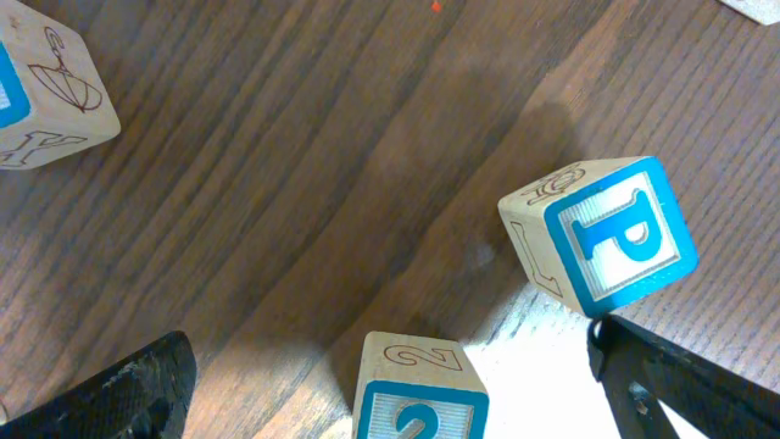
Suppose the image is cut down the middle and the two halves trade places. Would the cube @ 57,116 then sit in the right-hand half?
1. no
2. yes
2.
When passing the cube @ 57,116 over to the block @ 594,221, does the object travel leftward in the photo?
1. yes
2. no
2.
